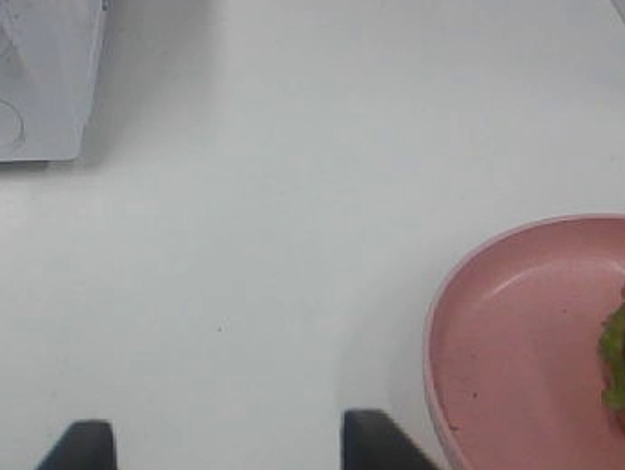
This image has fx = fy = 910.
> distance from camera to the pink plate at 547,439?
Maybe 409 millimetres.
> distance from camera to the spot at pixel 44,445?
Maybe 402 millimetres.
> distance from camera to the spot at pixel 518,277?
Maybe 468 millimetres.
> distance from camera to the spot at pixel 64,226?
Maybe 498 millimetres.
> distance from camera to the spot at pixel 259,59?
Maybe 616 millimetres.
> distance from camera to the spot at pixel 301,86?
Maybe 597 millimetres.
